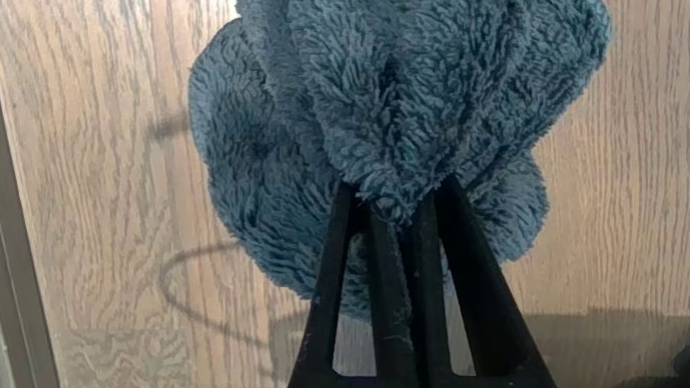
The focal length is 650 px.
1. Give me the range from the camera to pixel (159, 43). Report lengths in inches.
Depth: 19.1 inches.
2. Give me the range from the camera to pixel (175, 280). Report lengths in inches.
The camera is 22.2 inches from pixel (175, 280).
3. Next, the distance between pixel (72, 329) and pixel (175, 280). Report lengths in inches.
approx 4.4 inches
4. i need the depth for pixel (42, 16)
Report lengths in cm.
Depth: 47.8 centimetres.
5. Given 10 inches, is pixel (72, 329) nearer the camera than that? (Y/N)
N
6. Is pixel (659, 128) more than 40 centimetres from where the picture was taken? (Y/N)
Y
